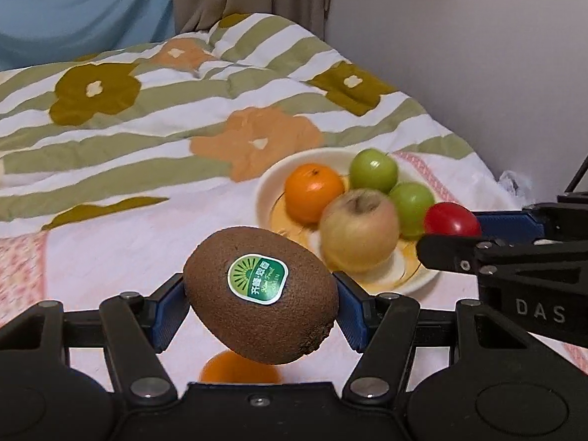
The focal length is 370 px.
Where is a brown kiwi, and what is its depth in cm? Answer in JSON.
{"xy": [262, 294], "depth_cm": 12.1}
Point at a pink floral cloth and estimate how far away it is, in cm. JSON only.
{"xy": [117, 249], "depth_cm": 34.6}
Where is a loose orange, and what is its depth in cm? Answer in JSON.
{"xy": [239, 368], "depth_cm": 22.4}
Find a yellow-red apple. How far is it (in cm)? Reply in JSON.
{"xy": [359, 231], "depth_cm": 29.0}
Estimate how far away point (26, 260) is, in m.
0.327
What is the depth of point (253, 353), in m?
0.125
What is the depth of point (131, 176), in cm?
68.9
